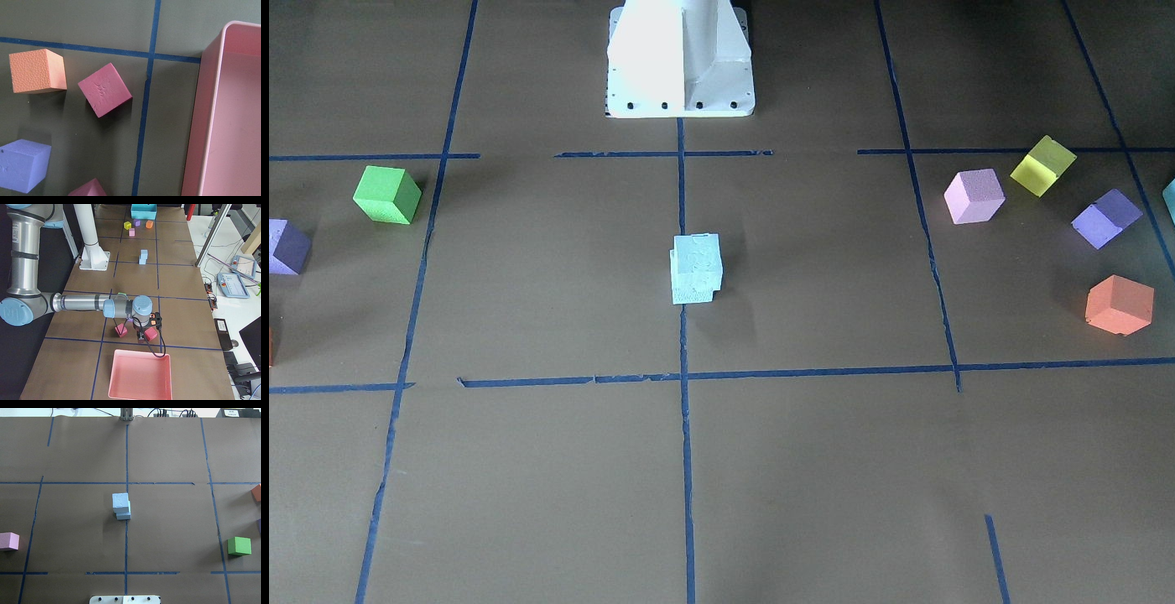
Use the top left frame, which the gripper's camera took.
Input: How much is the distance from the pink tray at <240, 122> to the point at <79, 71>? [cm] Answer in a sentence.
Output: Between the pink tray at <240, 122> and the point at <79, 71>, the distance is 30 cm.
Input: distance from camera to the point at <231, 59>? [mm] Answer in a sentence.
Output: The distance from the camera to the point at <231, 59> is 329 mm.
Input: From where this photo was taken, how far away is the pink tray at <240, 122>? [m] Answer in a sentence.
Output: In camera coordinates, the pink tray at <240, 122> has a depth of 0.33 m.
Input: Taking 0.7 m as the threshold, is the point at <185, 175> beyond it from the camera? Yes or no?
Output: no
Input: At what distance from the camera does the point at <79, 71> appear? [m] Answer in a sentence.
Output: The point at <79, 71> lies at roughly 0.34 m from the camera.
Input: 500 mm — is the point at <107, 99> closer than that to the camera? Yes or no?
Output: yes
